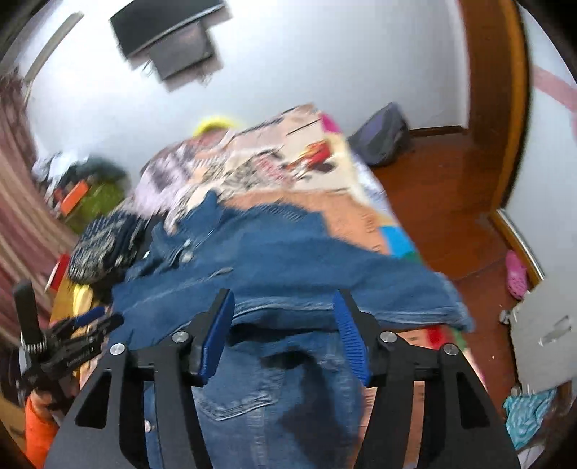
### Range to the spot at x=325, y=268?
The spot at x=325, y=268 sits about 0.259 m away.

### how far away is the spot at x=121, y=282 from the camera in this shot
About 0.421 m from the camera.

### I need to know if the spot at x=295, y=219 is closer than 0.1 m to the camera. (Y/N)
N

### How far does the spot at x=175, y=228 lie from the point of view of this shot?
I'd estimate 0.422 m.

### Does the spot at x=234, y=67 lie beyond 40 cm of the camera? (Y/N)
Y

